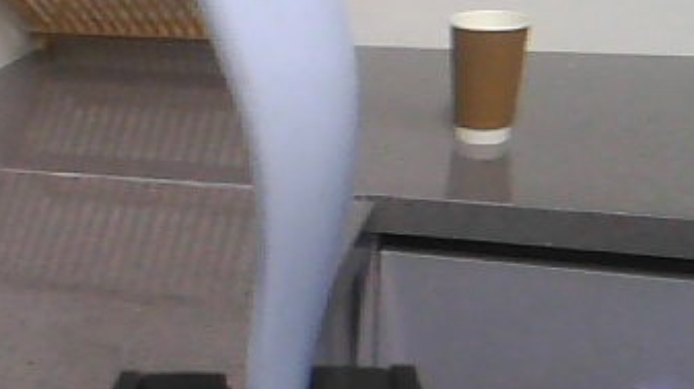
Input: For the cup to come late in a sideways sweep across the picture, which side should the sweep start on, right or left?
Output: left
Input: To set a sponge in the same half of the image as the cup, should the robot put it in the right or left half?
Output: right
